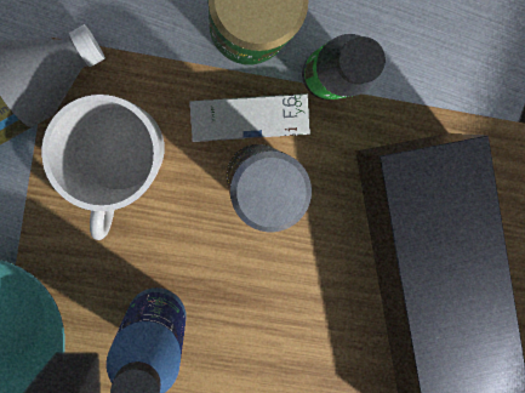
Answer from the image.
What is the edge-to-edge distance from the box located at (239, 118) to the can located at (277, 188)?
0.6 cm
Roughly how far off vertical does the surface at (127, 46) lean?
89 deg
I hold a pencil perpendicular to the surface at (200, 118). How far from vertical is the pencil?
0 deg
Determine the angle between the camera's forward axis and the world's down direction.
8 deg
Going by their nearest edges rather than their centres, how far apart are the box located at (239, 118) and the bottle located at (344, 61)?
0.6 cm
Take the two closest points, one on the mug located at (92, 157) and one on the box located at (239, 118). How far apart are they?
2.3 cm
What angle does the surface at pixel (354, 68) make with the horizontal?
0 deg
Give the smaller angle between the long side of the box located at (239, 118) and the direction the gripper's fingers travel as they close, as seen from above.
3 deg
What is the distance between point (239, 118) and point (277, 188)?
11.6 cm
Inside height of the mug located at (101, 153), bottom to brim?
8.1 cm
